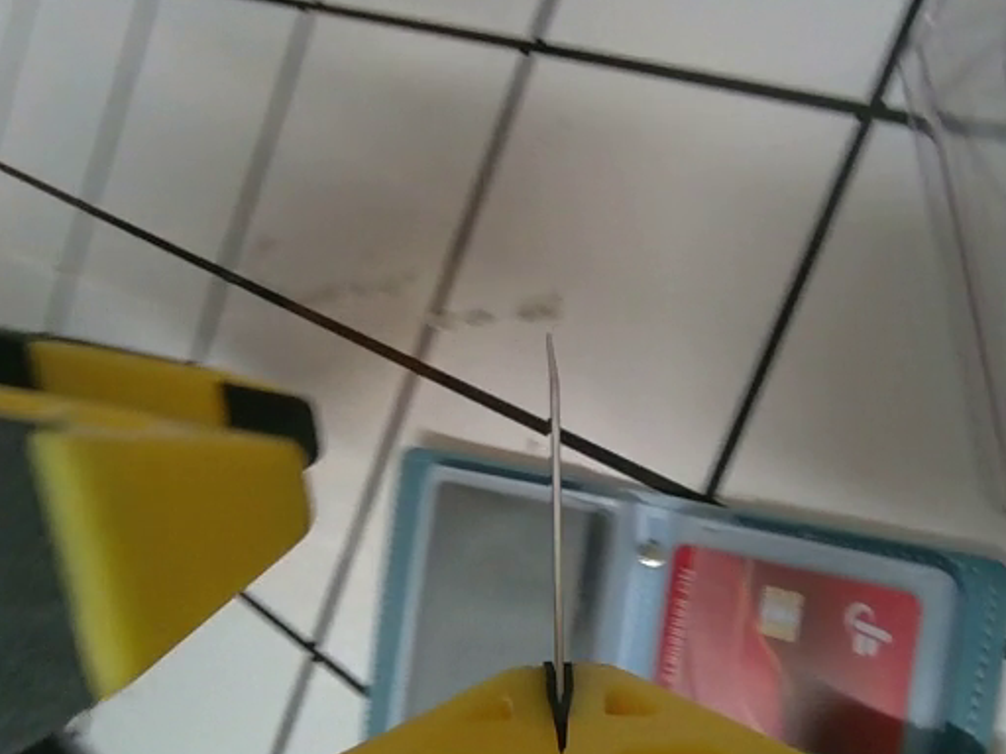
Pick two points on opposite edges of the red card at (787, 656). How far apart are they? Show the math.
True size ~ 5.3 cm
Edge pixels: (663, 631), (910, 682)
Apparent size = sqrt((910 - 663)**2 + (682 - 631)**2) = 252 px
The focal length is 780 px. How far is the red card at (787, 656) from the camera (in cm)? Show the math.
Distance from the camera = focal length * true size / apparent size = 780 * 5.3 / 252 = 16.4 cm
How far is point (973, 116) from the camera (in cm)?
16.8
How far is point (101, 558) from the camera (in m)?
0.096
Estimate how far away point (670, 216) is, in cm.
20.1
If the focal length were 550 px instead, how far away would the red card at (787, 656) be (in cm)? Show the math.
Distance from the camera = focal length * true size / apparent size = 550 * 5.3 / 252 = 11.6 cm
